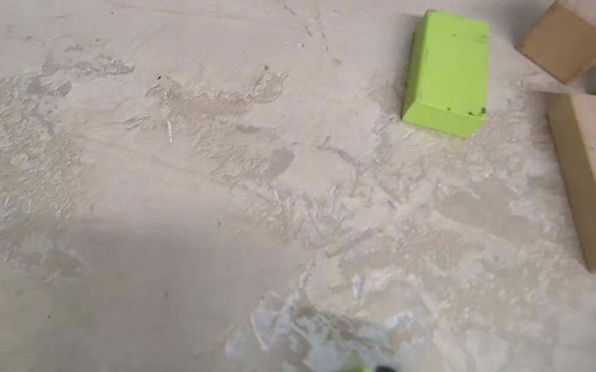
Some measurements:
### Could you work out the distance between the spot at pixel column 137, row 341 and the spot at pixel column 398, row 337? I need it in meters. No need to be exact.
approx. 0.10 m

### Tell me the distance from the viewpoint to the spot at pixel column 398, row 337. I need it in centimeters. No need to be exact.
approx. 18 cm

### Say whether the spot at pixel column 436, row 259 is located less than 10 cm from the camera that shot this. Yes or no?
no

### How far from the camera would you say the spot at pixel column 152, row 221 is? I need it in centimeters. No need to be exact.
approx. 17 cm

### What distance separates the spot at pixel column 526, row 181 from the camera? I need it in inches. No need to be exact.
approx. 9 in

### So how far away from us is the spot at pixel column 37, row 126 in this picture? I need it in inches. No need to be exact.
approx. 7 in

